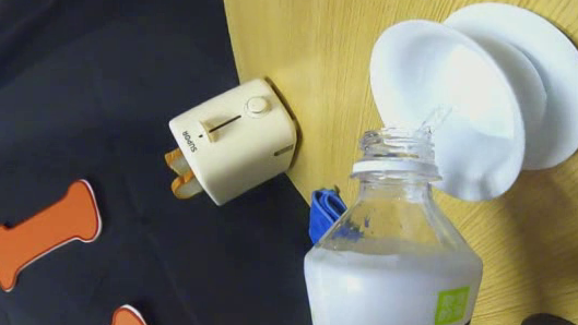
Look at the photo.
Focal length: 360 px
* **the point at (x=121, y=193) depth from viewpoint (meters):** 0.650
* **the point at (x=384, y=220) depth from viewpoint (meters):** 0.106
* **the point at (x=121, y=231) depth from viewpoint (meters):** 0.600
* **the point at (x=361, y=242) depth from viewpoint (meters):** 0.101
